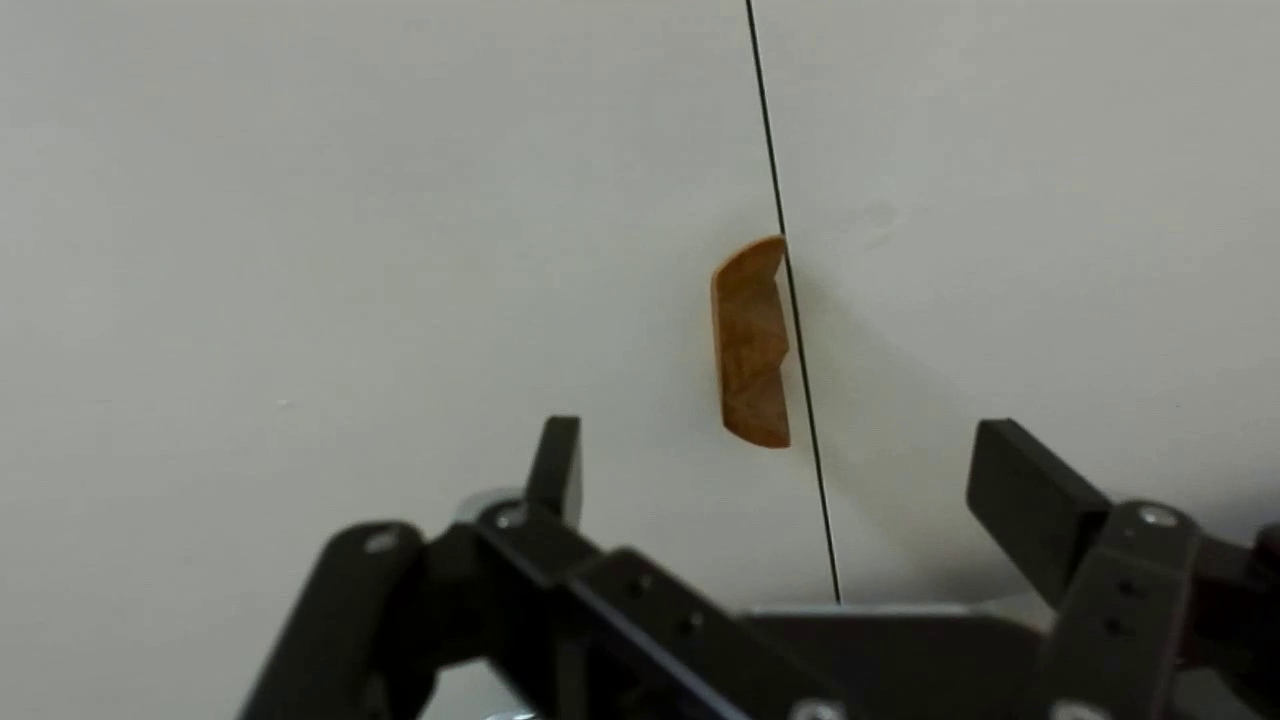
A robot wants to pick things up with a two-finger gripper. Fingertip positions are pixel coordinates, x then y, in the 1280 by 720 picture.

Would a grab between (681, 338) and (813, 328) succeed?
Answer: Yes

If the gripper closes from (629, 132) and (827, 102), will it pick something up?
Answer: No

